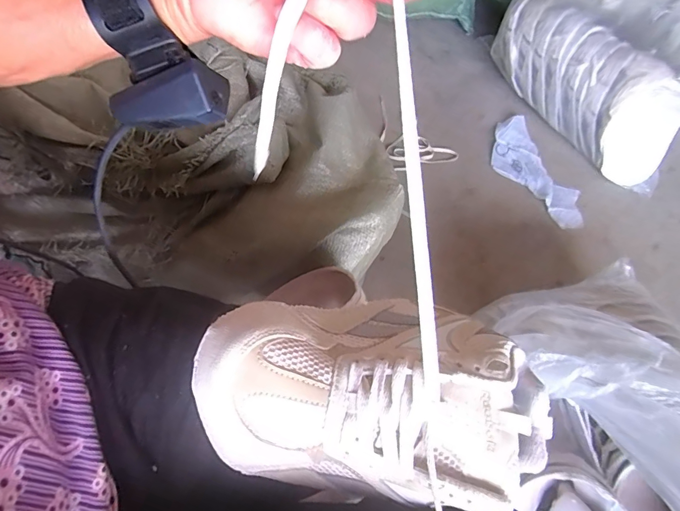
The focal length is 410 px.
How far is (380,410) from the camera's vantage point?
0.23 metres

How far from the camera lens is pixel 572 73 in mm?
808

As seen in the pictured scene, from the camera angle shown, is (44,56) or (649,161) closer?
(44,56)

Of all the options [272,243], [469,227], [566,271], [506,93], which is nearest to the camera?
[272,243]

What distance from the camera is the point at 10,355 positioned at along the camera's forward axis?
0.21 meters

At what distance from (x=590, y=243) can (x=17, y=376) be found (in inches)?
35.45

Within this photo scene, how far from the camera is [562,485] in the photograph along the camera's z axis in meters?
0.52

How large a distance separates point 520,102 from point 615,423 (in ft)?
2.61

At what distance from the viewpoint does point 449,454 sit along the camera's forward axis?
0.768ft

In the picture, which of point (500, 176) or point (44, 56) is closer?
point (44, 56)

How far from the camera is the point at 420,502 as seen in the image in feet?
0.80

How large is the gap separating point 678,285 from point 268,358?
0.84 m

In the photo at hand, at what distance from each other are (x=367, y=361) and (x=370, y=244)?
333 millimetres

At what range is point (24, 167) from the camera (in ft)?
1.94

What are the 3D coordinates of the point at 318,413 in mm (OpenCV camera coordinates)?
(-12, 88, 227)

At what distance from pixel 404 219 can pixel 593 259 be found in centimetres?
37.8

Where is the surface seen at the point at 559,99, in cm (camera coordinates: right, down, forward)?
(46.8, -33.1, 86.3)

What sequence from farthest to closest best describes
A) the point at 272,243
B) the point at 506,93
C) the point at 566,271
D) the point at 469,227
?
1. the point at 506,93
2. the point at 469,227
3. the point at 566,271
4. the point at 272,243

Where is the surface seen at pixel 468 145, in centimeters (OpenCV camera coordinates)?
(29.2, -24.8, 91.7)

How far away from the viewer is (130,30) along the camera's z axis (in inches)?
8.79

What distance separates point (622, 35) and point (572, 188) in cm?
29.2

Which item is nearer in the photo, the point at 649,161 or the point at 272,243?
the point at 272,243

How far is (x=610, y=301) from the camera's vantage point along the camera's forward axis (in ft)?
1.94
